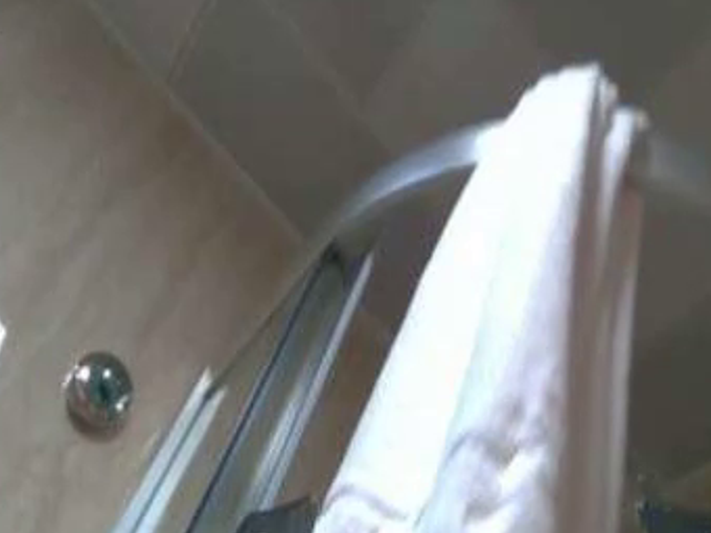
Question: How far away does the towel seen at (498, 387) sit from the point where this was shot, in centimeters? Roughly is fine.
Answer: 32 centimeters

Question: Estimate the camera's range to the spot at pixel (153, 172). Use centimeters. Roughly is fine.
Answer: 129 centimeters

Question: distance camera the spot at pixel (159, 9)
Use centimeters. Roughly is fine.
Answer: 128 centimeters

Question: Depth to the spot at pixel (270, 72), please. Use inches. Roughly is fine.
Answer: 49 inches

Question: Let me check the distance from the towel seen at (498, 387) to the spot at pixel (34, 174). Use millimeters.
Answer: 1027 millimeters

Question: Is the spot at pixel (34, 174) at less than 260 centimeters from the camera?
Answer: Yes

